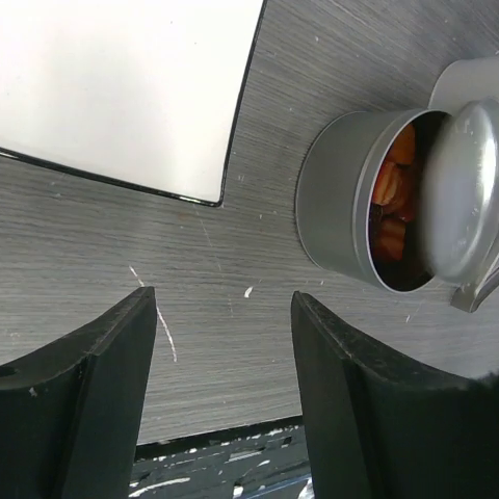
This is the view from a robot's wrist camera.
* **the lid at (x=467, y=181) offset left or right of the gripper:** 7in to the right
* **approach-axis distance from the jaw tips to the lid at (x=467, y=181):** 5in
